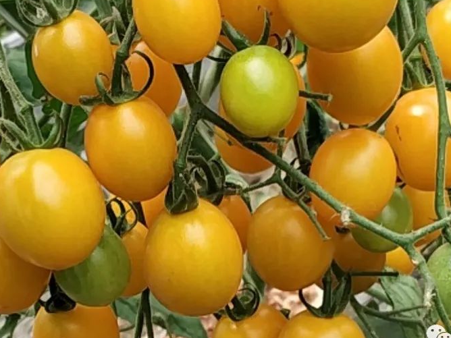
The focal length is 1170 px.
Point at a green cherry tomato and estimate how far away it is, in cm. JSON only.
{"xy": [259, 91], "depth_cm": 28.6}
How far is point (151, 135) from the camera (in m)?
0.297
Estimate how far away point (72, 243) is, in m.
0.294
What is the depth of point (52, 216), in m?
0.290
